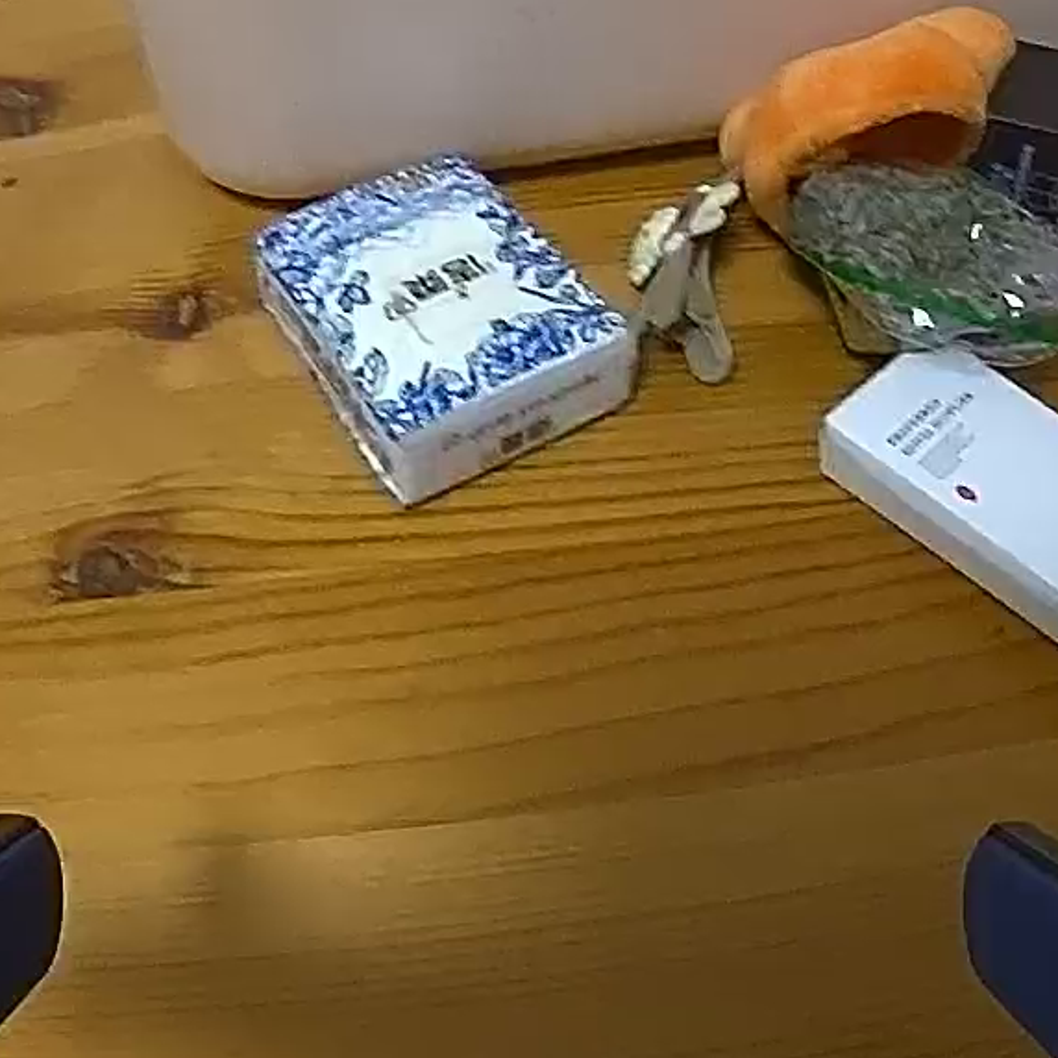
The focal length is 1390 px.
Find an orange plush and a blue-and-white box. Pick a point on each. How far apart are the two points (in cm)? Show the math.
Orange plush: at (870, 100), depth ~ 24.0 cm
Blue-and-white box: at (444, 322), depth ~ 23.8 cm
Offset across the image ~ 8.8 cm
Depth offset = 24.0 - 23.8 = 0.2 cm
Distance = sqrt(offset across the image**2 + depth offset**2) = sqrt(8.8**2 + 0.2**2) = 8.8 cm
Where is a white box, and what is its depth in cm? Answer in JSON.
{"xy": [1008, 498], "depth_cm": 21.7}
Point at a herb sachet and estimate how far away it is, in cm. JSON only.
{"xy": [944, 258], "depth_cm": 23.3}
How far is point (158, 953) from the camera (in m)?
0.194
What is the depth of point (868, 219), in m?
0.237
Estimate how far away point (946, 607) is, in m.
0.223
